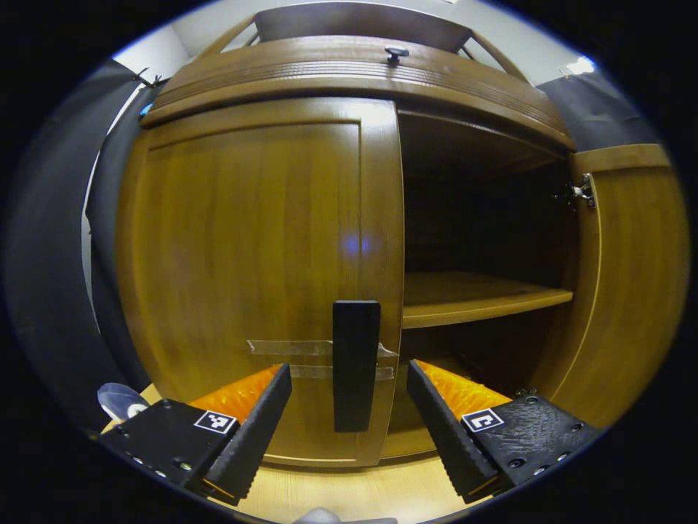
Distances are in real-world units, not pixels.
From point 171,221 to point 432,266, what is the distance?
0.489m

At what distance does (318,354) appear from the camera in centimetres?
16.6

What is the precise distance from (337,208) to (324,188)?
0.019 metres

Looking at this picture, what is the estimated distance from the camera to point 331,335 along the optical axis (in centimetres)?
16.5

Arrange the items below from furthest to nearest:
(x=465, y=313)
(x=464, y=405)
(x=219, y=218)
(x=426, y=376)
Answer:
(x=465, y=313)
(x=219, y=218)
(x=426, y=376)
(x=464, y=405)

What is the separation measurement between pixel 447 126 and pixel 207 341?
0.322m

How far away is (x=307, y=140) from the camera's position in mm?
150

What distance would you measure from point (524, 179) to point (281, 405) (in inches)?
17.37

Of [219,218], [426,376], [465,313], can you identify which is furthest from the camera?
[465,313]

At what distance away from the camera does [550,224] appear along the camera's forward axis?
9.12 inches

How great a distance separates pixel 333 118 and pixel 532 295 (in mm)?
289

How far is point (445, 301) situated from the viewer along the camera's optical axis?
0.215m

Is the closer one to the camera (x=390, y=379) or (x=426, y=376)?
(x=426, y=376)

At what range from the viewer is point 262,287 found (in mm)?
160

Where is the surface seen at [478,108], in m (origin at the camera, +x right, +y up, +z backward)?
(0.121, 0.166, -0.148)

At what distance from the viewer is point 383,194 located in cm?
15.7

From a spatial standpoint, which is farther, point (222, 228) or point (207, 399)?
point (222, 228)

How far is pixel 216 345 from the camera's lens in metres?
0.163

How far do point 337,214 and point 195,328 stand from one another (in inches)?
6.29

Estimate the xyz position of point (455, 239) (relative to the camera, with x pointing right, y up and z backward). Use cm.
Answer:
(24.8, 6.2, -50.0)

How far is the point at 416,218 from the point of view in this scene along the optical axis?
49.3 centimetres

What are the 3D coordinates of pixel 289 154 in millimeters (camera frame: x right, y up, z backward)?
(-44, 89, -150)
